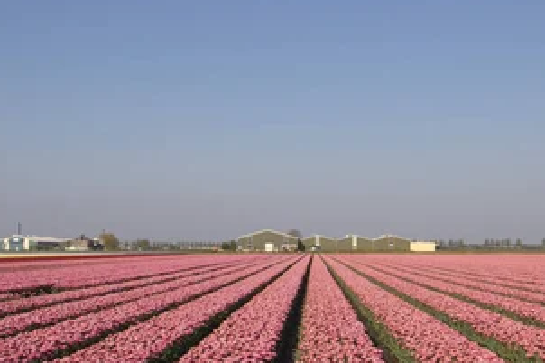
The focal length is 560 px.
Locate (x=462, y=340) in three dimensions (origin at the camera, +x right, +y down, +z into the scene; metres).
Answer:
(4.23, 3.56, 12.03)

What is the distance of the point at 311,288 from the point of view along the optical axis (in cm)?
2757

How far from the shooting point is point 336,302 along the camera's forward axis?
65.5 feet

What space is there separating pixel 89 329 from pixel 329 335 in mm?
6004

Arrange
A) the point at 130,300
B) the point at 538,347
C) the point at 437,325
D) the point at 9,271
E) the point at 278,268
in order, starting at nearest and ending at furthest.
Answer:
the point at 538,347 < the point at 437,325 < the point at 130,300 < the point at 9,271 < the point at 278,268

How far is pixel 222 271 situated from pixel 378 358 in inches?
1234

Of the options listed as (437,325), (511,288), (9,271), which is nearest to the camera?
(437,325)

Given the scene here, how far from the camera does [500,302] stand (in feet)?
66.8

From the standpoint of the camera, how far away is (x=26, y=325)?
15254mm

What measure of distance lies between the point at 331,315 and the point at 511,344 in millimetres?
5739

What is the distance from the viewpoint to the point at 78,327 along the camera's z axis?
14317 mm

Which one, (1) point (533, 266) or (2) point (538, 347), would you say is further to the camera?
(1) point (533, 266)

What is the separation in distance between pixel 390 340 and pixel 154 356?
5892 mm

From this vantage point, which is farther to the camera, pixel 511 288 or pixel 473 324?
pixel 511 288

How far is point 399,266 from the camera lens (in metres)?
53.5

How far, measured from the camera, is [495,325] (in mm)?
14301

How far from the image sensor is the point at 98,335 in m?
13.9

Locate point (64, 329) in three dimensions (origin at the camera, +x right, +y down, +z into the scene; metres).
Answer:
(-5.16, 3.74, 14.05)

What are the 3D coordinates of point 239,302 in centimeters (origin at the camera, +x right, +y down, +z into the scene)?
(-124, 464, 2103)

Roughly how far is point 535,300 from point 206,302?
12767 millimetres

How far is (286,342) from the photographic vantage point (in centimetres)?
1433

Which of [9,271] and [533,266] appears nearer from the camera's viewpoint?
[9,271]

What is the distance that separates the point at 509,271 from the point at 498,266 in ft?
35.0
